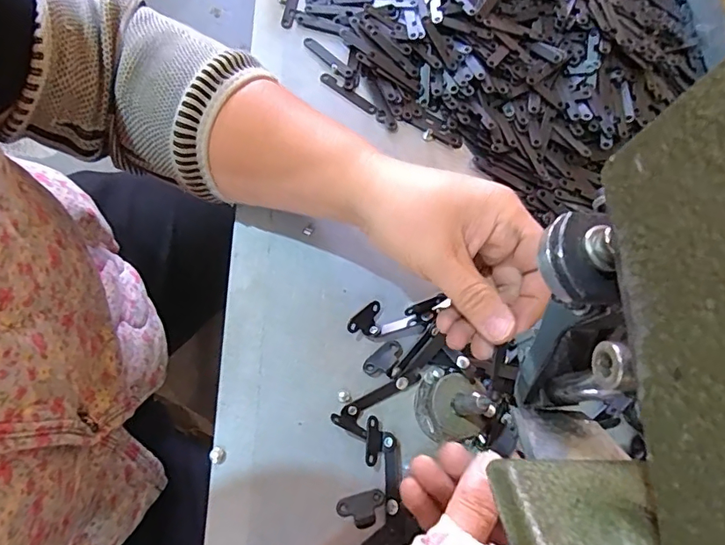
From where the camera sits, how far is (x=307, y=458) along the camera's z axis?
0.305 meters

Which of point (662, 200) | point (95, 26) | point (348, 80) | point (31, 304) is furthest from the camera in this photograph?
point (348, 80)

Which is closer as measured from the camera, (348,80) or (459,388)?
(459,388)

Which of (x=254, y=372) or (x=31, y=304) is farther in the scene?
(x=254, y=372)

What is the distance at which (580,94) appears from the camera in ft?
1.302

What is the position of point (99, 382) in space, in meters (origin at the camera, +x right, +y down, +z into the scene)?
(-0.170, 0.071, 0.317)

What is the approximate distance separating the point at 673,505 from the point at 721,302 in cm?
3.6

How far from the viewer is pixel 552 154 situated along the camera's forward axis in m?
0.386

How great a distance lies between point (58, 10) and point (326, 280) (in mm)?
218

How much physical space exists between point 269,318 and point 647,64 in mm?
362

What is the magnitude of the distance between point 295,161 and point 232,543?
22.5cm

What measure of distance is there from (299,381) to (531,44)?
328 mm

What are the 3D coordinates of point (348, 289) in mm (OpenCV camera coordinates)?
(-9, 12, 340)

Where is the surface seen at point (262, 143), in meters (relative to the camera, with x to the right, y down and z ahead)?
(-0.059, -0.076, 0.288)

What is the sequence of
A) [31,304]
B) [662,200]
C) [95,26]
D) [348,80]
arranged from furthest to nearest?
[348,80] → [95,26] → [31,304] → [662,200]

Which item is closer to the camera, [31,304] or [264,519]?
[31,304]

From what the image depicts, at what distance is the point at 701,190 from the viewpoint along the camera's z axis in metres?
0.080

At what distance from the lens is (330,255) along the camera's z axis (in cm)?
34.6

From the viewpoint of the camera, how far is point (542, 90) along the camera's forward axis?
0.397m

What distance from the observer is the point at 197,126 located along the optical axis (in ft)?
0.957

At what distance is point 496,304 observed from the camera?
0.251 m

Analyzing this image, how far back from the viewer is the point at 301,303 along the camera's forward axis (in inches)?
13.17

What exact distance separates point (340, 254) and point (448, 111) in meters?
0.149
